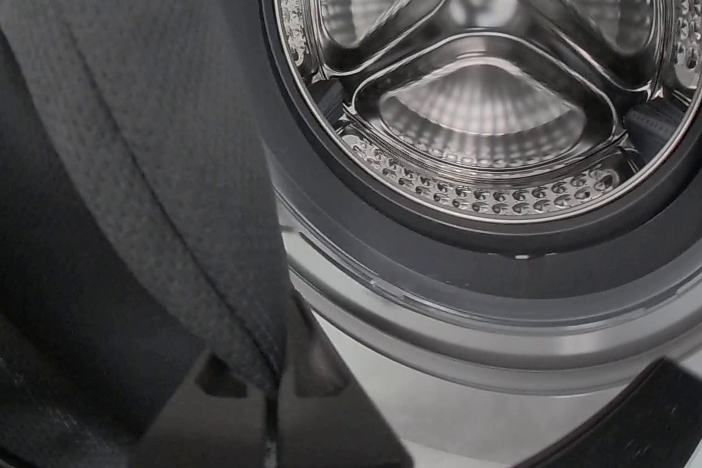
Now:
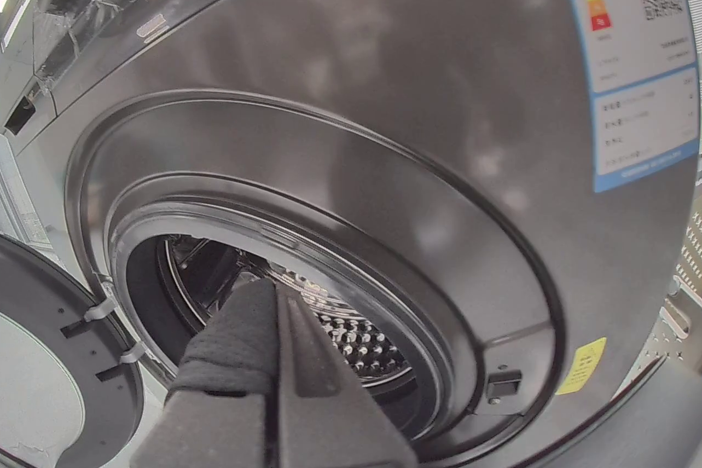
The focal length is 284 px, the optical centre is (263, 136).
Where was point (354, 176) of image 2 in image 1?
out of view
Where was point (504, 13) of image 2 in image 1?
out of view
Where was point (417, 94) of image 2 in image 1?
out of view
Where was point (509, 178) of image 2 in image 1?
out of view
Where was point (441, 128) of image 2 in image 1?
out of view
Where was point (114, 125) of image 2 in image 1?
out of view
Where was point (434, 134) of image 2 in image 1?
out of view
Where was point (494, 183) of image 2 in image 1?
out of view
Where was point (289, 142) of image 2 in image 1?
out of view
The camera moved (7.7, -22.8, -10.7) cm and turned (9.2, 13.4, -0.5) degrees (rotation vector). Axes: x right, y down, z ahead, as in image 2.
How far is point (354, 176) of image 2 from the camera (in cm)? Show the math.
Match in image 1: out of view, so can't triangulate
Depth by eye ≈ 11.7 cm
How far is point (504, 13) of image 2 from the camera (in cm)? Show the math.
Match in image 1: out of view, so can't triangulate
Depth by eye ≈ 7.1 cm
